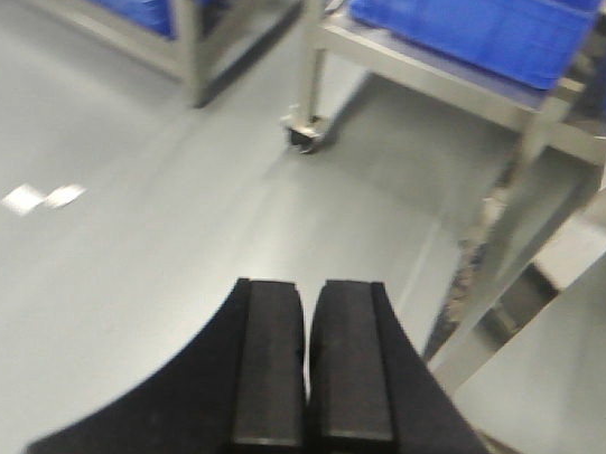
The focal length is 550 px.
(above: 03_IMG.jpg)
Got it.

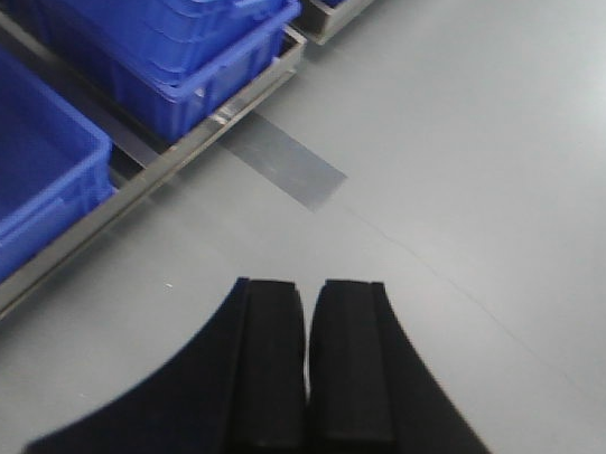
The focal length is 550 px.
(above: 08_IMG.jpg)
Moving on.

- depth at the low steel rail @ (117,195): 1040 mm.
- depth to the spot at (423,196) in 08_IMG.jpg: 1329 mm.
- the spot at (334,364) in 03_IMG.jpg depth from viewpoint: 101 mm.
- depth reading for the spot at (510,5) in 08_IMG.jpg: 1769 mm.
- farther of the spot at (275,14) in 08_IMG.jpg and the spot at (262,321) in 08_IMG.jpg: The spot at (275,14) in 08_IMG.jpg.
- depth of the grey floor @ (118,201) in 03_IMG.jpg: 1122 mm.
